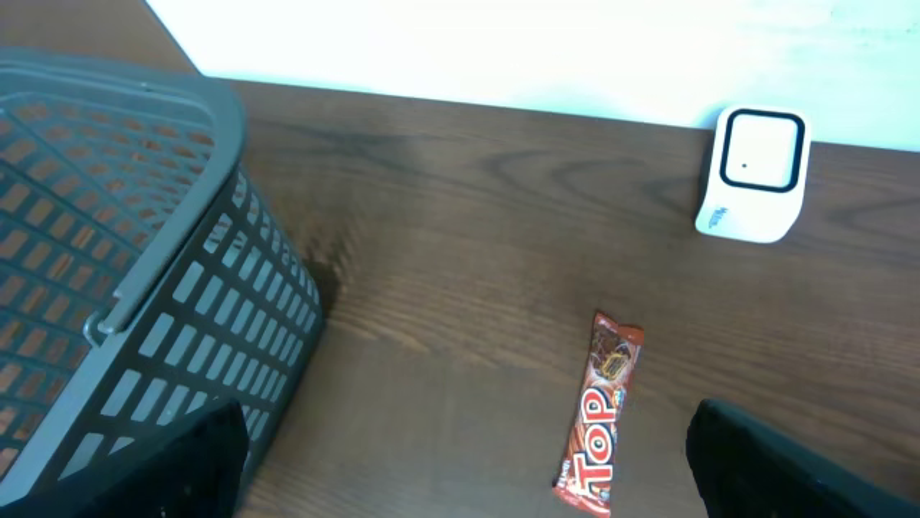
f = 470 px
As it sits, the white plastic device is 9 cm tall.
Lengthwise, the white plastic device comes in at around 14 cm.
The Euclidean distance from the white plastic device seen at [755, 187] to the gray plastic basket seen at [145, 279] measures 52 cm.
